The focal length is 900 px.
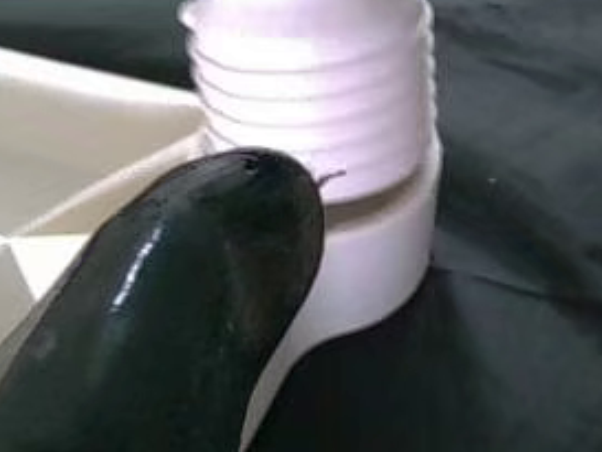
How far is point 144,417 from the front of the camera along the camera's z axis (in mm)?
66

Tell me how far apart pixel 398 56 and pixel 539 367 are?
6.9cm

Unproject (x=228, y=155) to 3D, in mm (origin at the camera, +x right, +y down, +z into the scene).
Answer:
(-7, -8, 99)

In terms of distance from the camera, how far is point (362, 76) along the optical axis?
0.16 meters

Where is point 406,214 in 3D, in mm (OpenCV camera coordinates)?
(21, -2, 177)

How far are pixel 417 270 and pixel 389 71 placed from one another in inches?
1.95

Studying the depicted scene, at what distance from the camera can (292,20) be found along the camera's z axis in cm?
15.2

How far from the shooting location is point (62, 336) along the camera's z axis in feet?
0.22

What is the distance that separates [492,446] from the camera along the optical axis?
0.550 feet

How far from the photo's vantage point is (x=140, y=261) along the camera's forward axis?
74mm

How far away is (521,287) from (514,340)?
0.048 ft

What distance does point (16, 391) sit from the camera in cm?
6.5

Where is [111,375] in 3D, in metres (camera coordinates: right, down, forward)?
(-0.013, 0.010, 0.066)

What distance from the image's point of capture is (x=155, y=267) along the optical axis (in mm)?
74

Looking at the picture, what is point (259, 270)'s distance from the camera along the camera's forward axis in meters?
0.09
